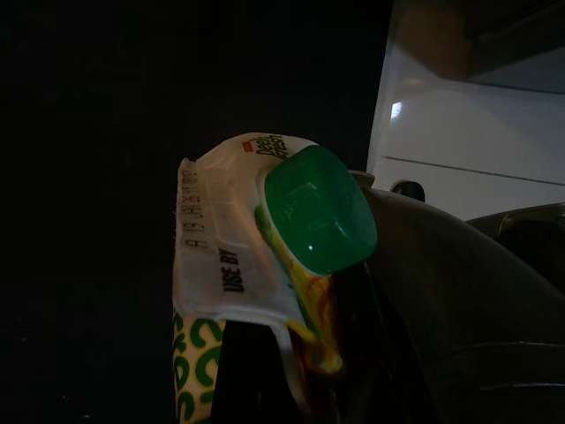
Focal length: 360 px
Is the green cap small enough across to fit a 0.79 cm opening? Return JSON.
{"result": false}

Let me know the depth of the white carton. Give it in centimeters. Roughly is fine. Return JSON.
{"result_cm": 7}

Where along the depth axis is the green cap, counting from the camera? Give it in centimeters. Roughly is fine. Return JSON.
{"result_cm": 7}

